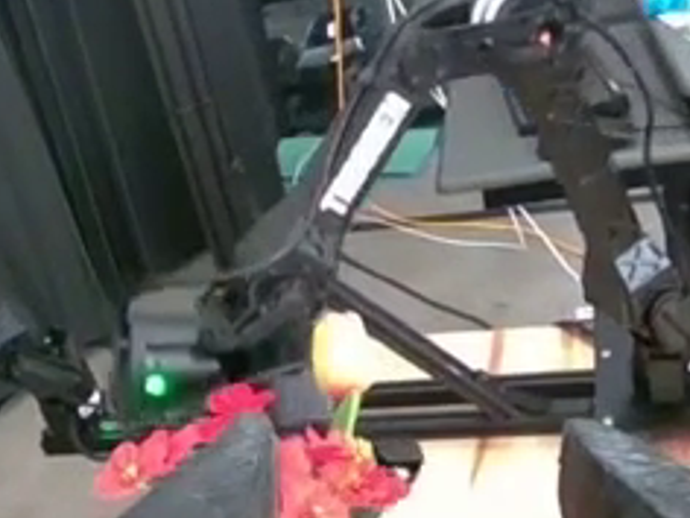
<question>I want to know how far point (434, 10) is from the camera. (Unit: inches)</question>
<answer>26.5 in, roughly.</answer>
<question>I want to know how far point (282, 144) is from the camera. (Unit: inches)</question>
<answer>148.8 in, roughly.</answer>
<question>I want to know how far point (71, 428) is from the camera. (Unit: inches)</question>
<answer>39.8 in, roughly.</answer>
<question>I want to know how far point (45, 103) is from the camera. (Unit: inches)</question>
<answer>113.4 in, roughly.</answer>
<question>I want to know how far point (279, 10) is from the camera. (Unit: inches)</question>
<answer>148.5 in, roughly.</answer>
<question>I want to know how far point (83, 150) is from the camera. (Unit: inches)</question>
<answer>118.5 in, roughly.</answer>
